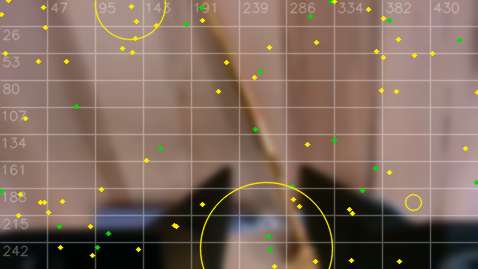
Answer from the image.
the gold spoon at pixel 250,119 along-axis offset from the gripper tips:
1.1 cm
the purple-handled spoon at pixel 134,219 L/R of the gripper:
left
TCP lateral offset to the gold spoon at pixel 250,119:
0.7 cm left
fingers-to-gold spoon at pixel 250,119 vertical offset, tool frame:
2.3 cm up
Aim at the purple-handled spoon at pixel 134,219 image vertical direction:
down
